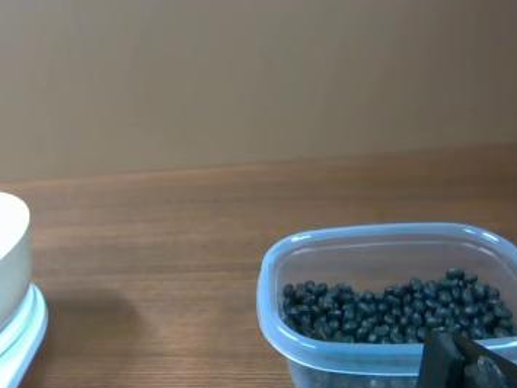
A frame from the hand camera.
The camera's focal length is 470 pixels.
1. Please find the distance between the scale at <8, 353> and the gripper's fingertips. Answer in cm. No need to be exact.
roughly 29 centimeters
